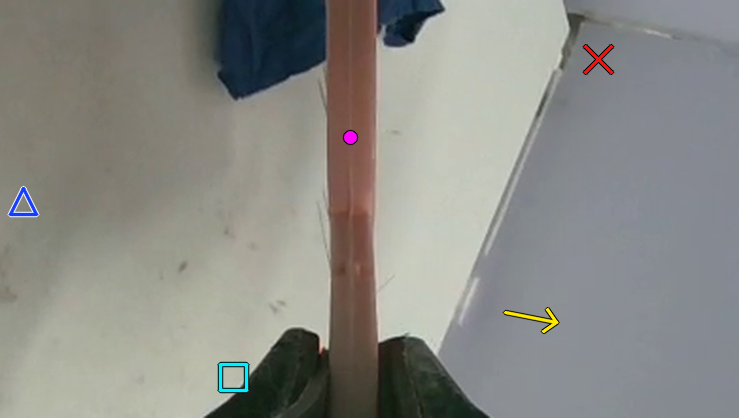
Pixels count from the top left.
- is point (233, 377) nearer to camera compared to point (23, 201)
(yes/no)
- No.
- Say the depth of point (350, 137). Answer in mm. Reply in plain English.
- 152 millimetres.
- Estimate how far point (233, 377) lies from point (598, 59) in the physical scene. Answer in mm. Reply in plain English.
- approx 439 millimetres
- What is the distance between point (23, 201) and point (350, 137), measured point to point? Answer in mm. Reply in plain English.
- 134 millimetres or so.
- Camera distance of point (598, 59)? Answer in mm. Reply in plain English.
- The camera is 669 millimetres from point (598, 59).
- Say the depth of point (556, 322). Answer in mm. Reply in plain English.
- 589 millimetres from the camera.
